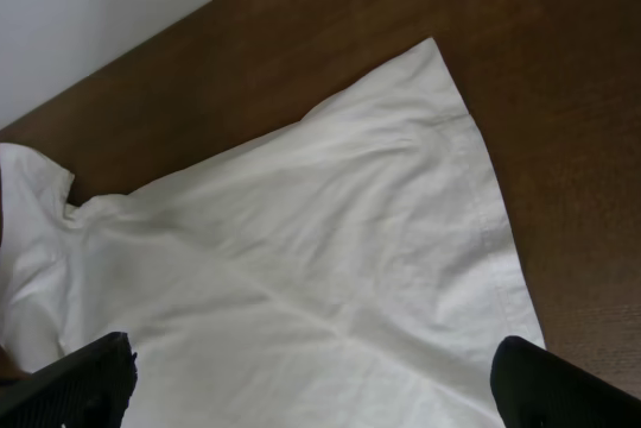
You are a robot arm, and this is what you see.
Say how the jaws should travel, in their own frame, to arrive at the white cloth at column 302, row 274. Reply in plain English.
Measured from the fingertips in the gripper's frame, the white cloth at column 302, row 274 lies 1.2 cm left, 11.9 cm down and 21.5 cm forward.
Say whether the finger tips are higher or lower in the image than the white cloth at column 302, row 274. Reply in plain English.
The finger tips are lower in the image.
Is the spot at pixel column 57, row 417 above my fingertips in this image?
Nope.
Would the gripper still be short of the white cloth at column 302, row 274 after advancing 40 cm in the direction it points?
nope
